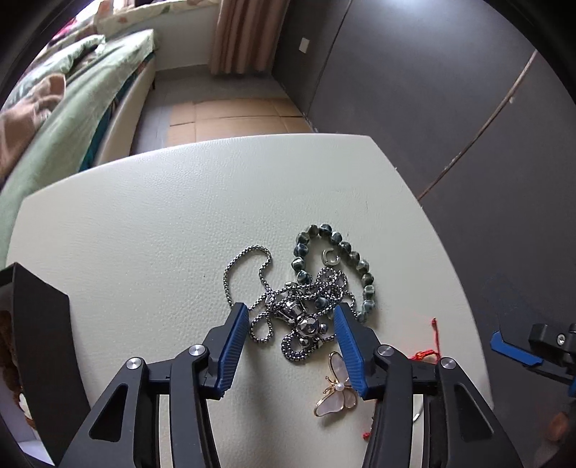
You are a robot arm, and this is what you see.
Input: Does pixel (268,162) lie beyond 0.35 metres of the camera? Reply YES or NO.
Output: NO
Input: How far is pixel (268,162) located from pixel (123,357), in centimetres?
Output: 18.7 centimetres
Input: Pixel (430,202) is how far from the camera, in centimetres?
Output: 51.8 centimetres
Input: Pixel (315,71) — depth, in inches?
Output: 32.5 inches
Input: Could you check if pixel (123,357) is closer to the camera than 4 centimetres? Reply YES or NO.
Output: NO
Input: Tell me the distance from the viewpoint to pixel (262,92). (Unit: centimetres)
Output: 110.9 centimetres
